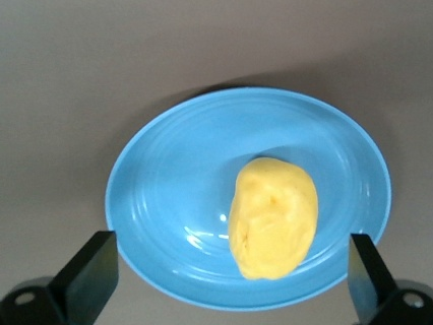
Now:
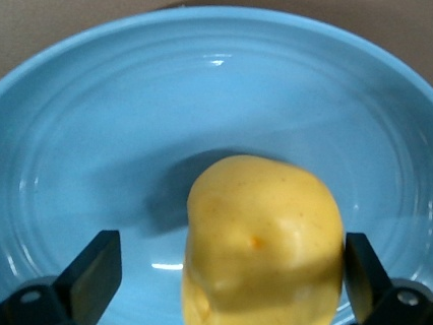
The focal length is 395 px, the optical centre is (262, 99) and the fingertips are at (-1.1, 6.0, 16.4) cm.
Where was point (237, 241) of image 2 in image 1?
[263, 200]
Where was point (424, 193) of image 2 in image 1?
[364, 183]
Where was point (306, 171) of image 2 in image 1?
[299, 166]
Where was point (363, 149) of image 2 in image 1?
[330, 156]
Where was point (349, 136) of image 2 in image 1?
[322, 149]
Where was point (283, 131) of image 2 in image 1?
[286, 145]
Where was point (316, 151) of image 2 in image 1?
[304, 156]
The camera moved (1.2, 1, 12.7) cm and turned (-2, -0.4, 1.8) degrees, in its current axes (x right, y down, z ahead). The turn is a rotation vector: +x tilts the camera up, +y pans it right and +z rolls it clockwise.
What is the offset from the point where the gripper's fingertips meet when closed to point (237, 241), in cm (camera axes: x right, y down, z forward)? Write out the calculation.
Match in image 1: (263, 200)
Lens distortion: small
Corrected for the turn = (263, 200) rotated by (2, 0.4, -1.8) degrees = (269, 185)
Parallax in y = 185 - 241 = -56 px
Pixels from centre = 185 - 99 = 86 px
Depth = (focal length * move down - pixels from centre * move ahead) / parallax = (395 * 1 - 86 * 12.7) / (-56) = (395 - 1092.2) / (-56) = -697.2 / (-56) = 12.5 cm
Right of the camera = (x - centre x) * depth / focal length = (237 - 262) * 12.5 / 395 = -0.8 cm
Down from the camera = (y - centre y) * depth / focal length = (241 - 99) * 12.5 / 395 = 4.5 cm
From the fingertips = (right, down, depth) - fingertips = (-0.8, 4.5, 12.5) - (-1.1, 6.0, 16.4) = (0.3, -1.5, -3.9) cm
Would the fingertips close on that exact spot? no
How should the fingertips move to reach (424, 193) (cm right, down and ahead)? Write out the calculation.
Match in image 1: (364, 183)
Lens distortion: small
Corrected for the turn = (364, 183) rotated by (2, 0.4, -1.8) degrees = (369, 166)
Parallax in x = 369 - 424 = -55 px
Pixels from centre = 369 - 262 = 107 px
Depth = (focal length * move right - pixels from centre * move ahead) / parallax = (395 * 1.2 - 107 * 12.7) / (-55) = (474 - 1358.9) / (-55) = -884.9 / (-55) = 16.1 cm
Right of the camera = (x - centre x) * depth / focal length = (424 - 262) * 16.1 / 395 = 6.6 cm
Down from the camera = (y - centre y) * depth / focal length = (193 - 99) * 16.1 / 395 = 3.8 cm
From the fingertips = (right, down, depth) - fingertips = (6.6, 3.8, 16.1) - (-1.1, 6.0, 16.4) = (7.7, -2.2, -0.3) cm
Would the fingertips close on that exact spot? no
